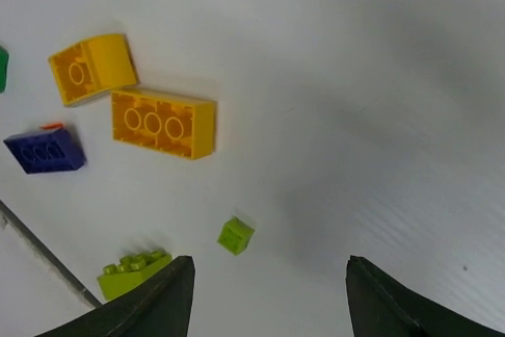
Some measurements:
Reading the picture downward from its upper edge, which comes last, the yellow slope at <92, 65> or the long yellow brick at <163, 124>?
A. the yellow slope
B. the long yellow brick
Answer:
B. the long yellow brick
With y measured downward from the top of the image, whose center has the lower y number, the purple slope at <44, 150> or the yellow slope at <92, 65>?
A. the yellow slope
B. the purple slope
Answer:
A. the yellow slope
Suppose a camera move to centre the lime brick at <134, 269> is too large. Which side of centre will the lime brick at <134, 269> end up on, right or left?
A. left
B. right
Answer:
B. right
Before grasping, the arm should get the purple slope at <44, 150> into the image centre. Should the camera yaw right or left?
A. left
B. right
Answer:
A. left
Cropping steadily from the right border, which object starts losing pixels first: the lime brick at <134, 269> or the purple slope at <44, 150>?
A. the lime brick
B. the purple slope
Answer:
A. the lime brick
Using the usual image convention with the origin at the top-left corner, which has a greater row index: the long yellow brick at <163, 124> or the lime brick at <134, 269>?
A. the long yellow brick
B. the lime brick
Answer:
B. the lime brick
